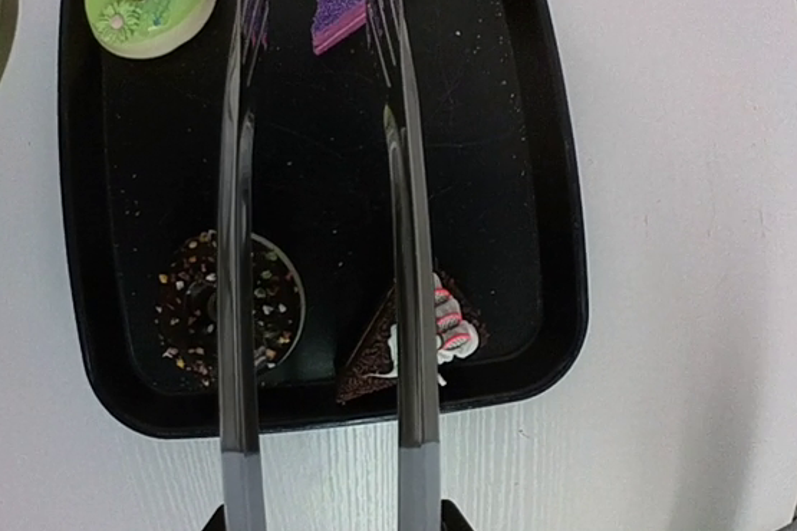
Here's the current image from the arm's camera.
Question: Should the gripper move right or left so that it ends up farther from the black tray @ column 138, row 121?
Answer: Right.

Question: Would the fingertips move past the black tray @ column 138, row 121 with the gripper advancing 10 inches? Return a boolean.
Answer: True

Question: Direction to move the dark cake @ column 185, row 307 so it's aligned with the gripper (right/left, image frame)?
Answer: Right.

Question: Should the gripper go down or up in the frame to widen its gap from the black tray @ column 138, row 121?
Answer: Down.

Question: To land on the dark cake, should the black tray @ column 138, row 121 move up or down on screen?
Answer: Down.

